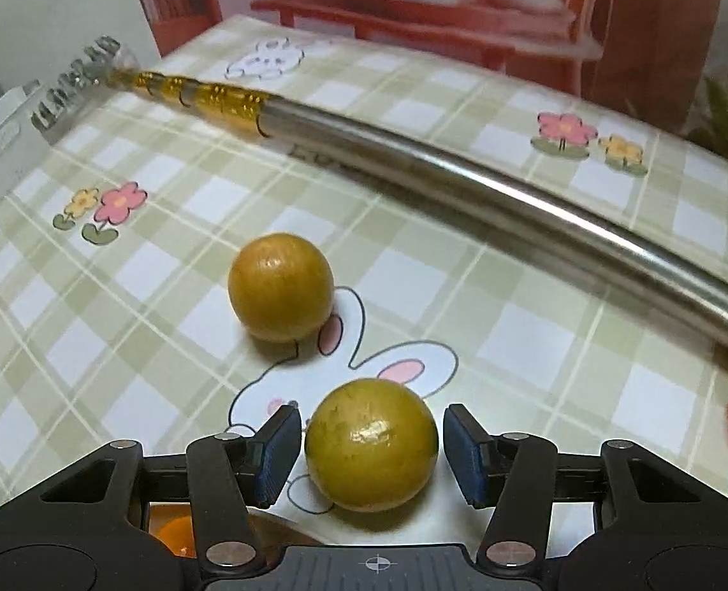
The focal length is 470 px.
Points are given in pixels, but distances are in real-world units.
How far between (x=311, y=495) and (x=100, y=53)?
54.5 centimetres

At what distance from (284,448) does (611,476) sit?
0.249 ft

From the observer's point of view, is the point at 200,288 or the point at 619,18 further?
the point at 619,18

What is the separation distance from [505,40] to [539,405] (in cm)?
45.6

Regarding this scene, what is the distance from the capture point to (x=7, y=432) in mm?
212

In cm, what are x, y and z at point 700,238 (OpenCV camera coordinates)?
(19.4, -3.4, 22.4)

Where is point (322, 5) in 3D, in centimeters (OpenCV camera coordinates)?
(-5.6, -38.6, 54.9)

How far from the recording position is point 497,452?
0.097m

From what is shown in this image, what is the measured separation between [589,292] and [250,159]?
0.223 m

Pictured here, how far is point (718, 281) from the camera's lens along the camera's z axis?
0.176 m

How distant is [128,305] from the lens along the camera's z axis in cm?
24.6

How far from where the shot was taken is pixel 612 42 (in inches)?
16.11

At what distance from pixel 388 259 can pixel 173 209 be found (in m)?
0.147

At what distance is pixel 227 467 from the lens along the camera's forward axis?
0.267 feet

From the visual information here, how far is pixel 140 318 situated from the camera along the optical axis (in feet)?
0.788

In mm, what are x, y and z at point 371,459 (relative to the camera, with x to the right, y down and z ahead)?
(2, 46, 129)

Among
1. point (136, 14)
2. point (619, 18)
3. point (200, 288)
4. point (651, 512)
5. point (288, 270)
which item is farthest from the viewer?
point (136, 14)

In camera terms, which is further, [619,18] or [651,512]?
[619,18]

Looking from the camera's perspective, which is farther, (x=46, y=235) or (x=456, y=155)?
(x=46, y=235)

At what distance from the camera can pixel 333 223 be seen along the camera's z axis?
259 millimetres

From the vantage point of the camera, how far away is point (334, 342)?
218mm

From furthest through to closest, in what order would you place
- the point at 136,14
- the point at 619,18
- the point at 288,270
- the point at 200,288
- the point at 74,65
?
the point at 136,14, the point at 74,65, the point at 619,18, the point at 200,288, the point at 288,270

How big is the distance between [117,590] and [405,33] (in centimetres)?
61.4
